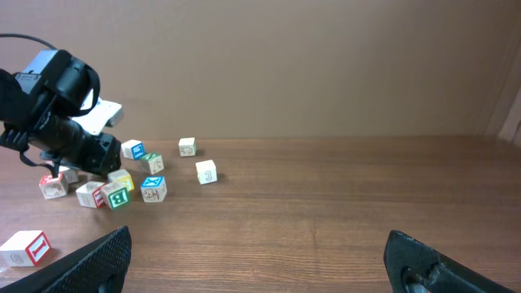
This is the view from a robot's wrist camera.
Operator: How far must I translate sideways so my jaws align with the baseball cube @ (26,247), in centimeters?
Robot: left 26.5 cm
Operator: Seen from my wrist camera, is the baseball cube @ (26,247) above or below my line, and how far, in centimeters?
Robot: down 15.9 cm
